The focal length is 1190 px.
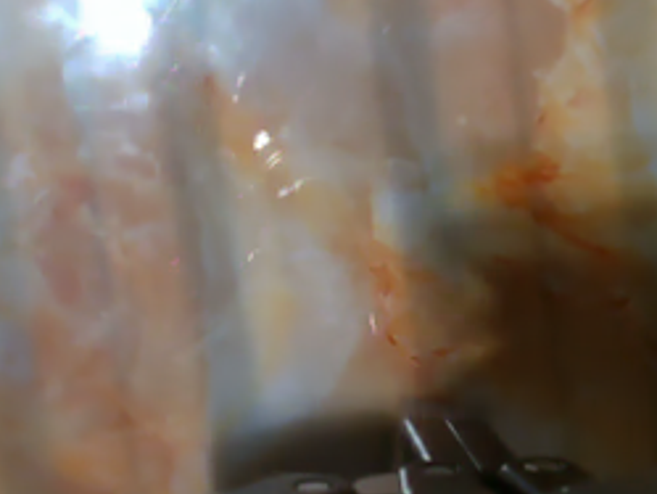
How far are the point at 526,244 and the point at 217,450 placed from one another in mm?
77

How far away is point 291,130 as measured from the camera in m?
0.244

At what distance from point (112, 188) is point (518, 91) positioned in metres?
0.086

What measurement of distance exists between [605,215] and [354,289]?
0.175 ft

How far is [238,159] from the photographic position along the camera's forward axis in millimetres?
244

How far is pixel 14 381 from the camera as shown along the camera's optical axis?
24.8cm

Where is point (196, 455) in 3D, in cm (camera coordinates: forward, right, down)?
(25.2, -2.8, 4.4)

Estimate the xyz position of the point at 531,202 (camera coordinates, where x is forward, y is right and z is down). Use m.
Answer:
(0.248, 0.042, -0.009)

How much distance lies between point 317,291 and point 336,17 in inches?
2.23

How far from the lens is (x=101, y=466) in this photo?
25.1 centimetres

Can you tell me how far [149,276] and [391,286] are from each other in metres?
0.050

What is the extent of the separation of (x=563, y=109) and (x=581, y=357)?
0.051 meters

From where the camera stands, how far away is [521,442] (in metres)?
0.254

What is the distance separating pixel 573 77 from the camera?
0.245 metres

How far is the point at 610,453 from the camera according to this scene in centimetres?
25.6

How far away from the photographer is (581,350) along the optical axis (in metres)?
0.252

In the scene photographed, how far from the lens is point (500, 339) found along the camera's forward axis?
25.1 cm

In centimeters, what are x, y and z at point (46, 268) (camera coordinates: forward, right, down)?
(24.5, -5.9, 0.4)
